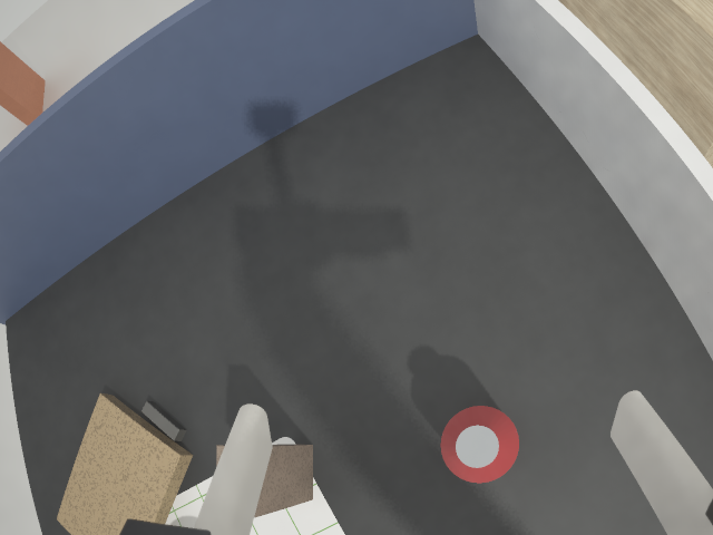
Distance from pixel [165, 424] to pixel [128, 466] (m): 0.076
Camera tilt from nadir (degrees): 25
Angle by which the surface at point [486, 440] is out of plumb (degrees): 90
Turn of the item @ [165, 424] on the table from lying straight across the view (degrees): 31
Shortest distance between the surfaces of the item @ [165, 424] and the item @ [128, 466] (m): 0.006
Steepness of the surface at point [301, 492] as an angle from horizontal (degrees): 90
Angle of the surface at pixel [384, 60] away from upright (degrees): 0
